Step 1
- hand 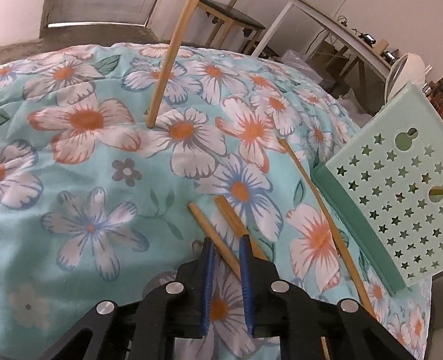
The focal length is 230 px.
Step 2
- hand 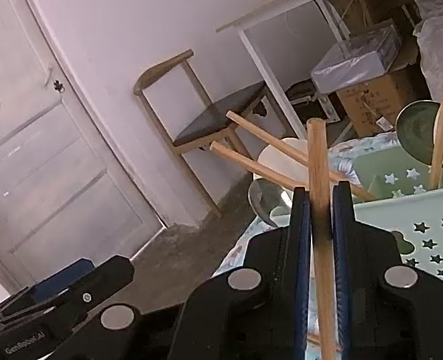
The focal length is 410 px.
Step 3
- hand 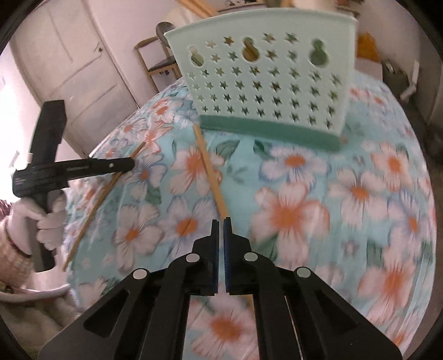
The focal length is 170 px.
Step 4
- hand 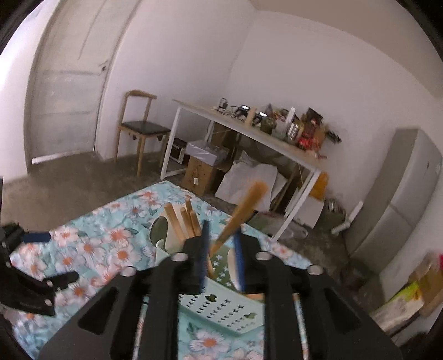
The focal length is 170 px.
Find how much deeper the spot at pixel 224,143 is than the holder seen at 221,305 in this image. 70.1 inches
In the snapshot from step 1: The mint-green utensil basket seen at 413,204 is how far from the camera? 6.0 inches
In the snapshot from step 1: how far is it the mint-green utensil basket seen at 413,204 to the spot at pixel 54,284 10.3 inches
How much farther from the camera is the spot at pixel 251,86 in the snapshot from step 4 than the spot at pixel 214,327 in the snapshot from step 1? 80.3 inches
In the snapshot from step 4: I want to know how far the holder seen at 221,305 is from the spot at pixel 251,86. 99.4 inches
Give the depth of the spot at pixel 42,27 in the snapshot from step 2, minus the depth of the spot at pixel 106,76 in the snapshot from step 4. 23.7 inches
